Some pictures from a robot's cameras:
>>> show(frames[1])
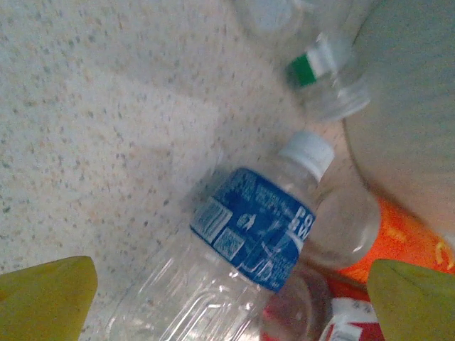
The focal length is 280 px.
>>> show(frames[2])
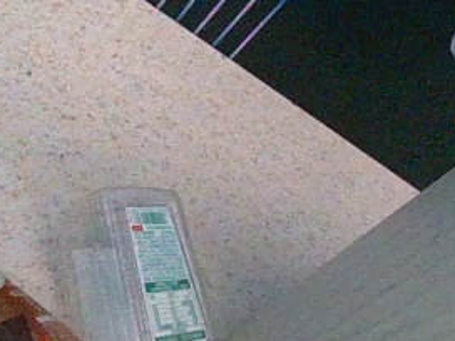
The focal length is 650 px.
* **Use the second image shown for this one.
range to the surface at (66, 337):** 28 centimetres.
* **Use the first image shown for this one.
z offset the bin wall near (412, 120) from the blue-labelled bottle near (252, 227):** 2 centimetres.
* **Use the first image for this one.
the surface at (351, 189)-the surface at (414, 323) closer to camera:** The surface at (414, 323).
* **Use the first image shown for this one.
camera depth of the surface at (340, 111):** 18 centimetres.
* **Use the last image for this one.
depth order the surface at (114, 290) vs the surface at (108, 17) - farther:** The surface at (108, 17).
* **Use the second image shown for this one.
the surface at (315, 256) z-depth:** 49 centimetres.
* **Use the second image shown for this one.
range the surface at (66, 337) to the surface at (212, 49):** 33 centimetres.
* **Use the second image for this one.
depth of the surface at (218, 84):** 53 centimetres.
